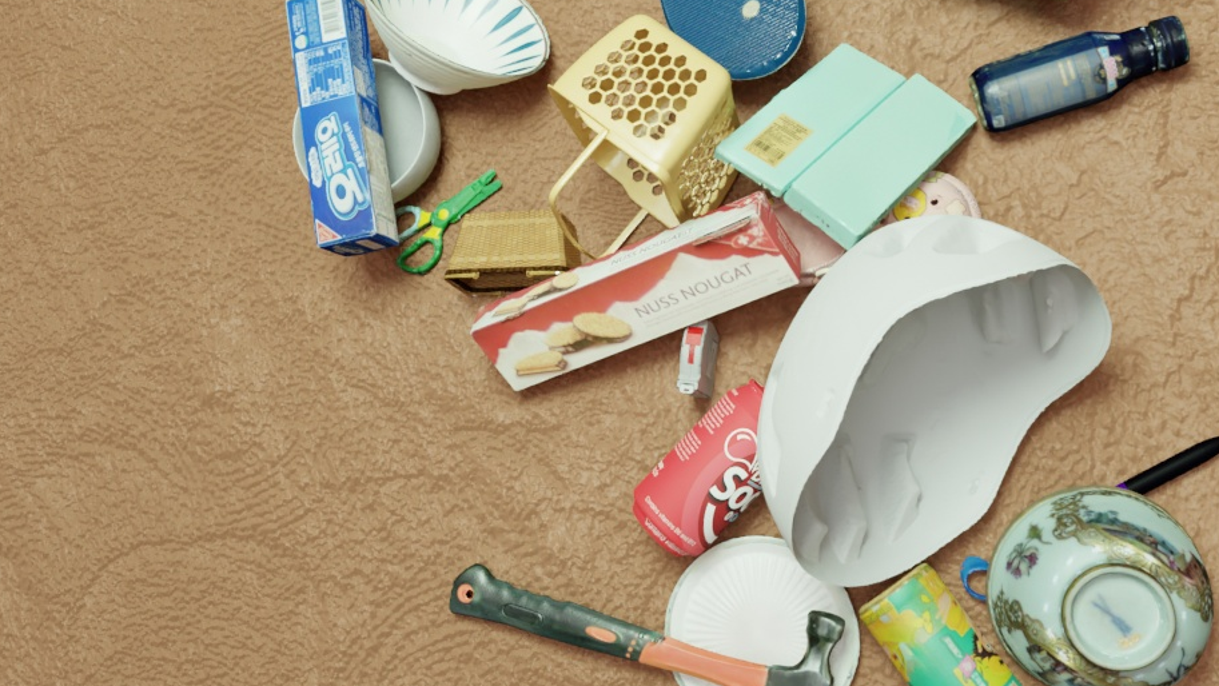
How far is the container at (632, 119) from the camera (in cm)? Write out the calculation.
Edges: (643, 14), (643, 214)
Physical size ≈ 16.0 cm
Size in pixels = 214 - 14 = 200 px
Focal length ≈ 1230 px
Depth = focal length × physical size / size in pixels = 1230 × 16.0 / 200 = 98.4 cm
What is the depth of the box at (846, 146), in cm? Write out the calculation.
Edges: (788, 206), (921, 75)
Physical size ≈ 14.7 cm
Size in pixels = √((921 - 788)² + (206 - 75)²) = 187 px
Depth = focal length × physical size / size in pixels = 1230 × 14.7 / 187 = 96.7 cm
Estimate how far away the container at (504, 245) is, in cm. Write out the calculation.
Edges: (446, 268), (581, 261)
Physical size ≈ 11.7 cm
Size in pixels = √((581 - 446)² + (268 - 261)²) = 135 px
Depth = focal length × physical size / size in pixels = 1230 × 11.7 / 135 = 106.6 cm
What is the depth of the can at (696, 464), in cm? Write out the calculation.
Edges: (763, 388), (638, 521)
Physical size ≈ 14.6 cm
Size in pixels = √((763 - 638)² + (521 - 388)²) = 183 px
Depth = focal length × physical size / size in pixels = 1230 × 14.6 / 183 = 98.1 cm
